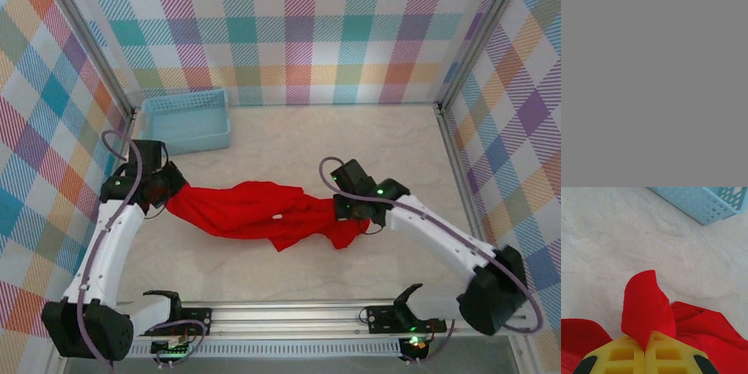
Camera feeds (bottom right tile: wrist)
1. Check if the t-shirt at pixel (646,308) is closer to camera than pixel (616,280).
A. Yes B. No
A. Yes
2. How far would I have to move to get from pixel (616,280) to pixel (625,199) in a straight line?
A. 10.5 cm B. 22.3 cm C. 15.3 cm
C. 15.3 cm
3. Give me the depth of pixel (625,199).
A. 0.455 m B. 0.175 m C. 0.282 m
C. 0.282 m
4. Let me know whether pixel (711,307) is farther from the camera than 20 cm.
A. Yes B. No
A. Yes
